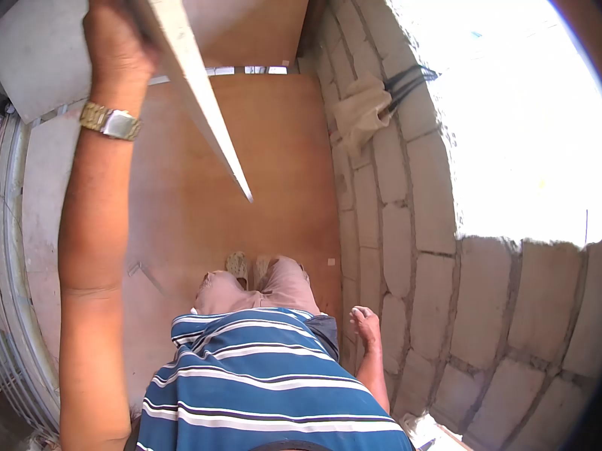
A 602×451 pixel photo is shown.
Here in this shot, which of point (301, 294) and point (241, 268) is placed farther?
point (241, 268)

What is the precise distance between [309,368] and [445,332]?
64.4 centimetres

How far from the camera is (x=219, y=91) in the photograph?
48.62 inches

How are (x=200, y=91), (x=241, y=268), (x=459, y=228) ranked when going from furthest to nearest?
(x=241, y=268) > (x=459, y=228) > (x=200, y=91)

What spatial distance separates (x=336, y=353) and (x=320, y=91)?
1.556 m

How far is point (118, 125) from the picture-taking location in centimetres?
12.8

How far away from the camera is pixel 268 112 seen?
133.4 centimetres

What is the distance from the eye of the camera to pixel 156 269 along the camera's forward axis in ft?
3.726

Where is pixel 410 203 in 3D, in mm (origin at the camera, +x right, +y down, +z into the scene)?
(429, -87, 827)

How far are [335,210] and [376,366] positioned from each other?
107.3 cm

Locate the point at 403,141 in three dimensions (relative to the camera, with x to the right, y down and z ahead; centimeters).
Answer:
(41.2, -33.1, 81.1)

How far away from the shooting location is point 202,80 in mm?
176

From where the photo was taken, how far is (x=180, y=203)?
45.39 inches

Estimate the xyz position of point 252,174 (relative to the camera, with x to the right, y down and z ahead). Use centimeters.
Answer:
(-28.6, -31.0, 134.7)

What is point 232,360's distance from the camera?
0.267m

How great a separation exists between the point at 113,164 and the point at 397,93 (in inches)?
37.07

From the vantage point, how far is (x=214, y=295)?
0.645m

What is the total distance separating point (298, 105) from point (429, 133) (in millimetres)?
943

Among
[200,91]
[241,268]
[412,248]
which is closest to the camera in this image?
[200,91]

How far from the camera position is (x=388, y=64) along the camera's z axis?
77.9 cm

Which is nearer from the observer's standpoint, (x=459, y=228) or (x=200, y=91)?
(x=200, y=91)

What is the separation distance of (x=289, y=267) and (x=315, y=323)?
0.265m
